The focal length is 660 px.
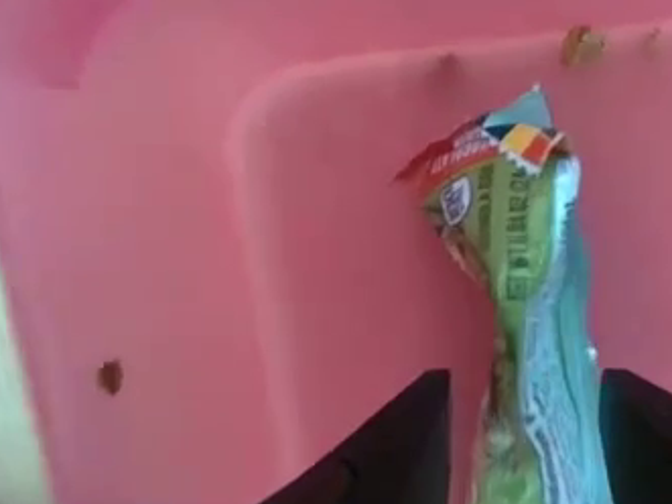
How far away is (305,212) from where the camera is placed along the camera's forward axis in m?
0.148

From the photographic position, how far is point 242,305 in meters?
0.153

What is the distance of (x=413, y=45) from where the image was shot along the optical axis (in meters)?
0.140

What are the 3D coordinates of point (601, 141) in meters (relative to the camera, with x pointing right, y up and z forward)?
(0.057, 0.024, 0.134)

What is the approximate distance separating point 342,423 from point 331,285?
0.032m

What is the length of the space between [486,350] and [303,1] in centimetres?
8.3

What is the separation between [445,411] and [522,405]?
0.030 meters

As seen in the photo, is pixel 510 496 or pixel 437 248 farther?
pixel 437 248

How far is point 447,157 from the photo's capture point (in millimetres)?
120

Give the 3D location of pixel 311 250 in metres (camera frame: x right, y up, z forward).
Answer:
(-0.005, 0.000, 0.149)

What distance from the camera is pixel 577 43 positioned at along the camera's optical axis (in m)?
0.133

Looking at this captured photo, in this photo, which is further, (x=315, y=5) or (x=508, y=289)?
(x=315, y=5)

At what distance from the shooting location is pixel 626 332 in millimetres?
137

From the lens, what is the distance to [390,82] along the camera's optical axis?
14.2 cm

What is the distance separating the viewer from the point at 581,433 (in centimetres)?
11.8

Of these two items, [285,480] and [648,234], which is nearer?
[648,234]

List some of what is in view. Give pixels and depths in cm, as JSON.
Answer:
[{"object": "green-wrapped bar", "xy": [526, 401], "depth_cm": 11.2}]

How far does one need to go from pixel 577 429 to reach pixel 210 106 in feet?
0.331
